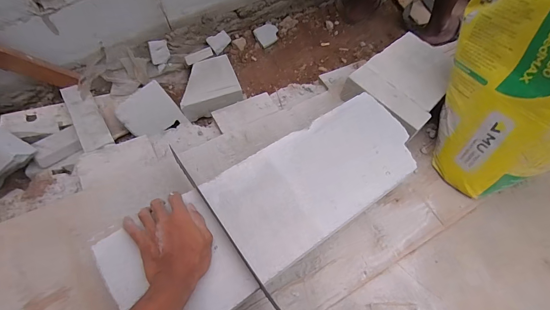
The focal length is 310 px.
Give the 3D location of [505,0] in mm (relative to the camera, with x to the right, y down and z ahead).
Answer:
(388, -260, 523)

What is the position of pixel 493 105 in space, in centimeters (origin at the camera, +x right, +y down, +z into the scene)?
(38.3, -8.6, 54.5)

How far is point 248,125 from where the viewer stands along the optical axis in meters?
0.686

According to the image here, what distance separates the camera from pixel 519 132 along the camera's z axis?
20.68 inches

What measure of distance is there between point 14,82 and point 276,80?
76.3cm

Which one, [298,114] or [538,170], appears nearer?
[538,170]

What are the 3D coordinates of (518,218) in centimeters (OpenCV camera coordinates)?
(49.6, 12.9, 63.4)

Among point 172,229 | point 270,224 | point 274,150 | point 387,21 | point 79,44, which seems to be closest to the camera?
point 172,229

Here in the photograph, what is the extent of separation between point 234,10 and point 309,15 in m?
0.276

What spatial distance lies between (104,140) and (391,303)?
752mm

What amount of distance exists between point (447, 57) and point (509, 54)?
0.648 ft

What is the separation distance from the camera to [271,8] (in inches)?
42.81

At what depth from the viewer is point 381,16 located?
1.142m

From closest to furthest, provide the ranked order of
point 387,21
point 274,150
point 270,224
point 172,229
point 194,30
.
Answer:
point 172,229 → point 270,224 → point 274,150 → point 194,30 → point 387,21

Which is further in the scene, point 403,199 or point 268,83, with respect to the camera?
point 268,83

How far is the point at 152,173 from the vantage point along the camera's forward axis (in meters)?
0.618

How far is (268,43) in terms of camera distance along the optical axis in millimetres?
1082

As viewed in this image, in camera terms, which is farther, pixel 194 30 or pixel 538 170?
pixel 194 30

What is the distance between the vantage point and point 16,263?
51.2cm

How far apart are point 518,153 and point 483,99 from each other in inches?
4.37

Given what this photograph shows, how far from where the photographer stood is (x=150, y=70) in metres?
1.007

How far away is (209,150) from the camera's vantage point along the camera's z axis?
0.641 m

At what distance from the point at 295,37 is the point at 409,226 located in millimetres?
766
